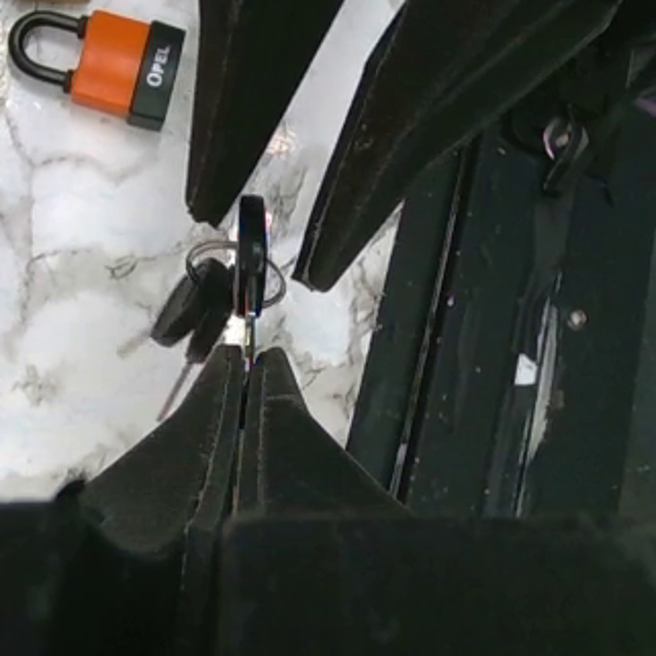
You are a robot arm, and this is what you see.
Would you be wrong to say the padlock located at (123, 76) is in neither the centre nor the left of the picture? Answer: Yes
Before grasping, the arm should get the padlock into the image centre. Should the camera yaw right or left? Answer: Left
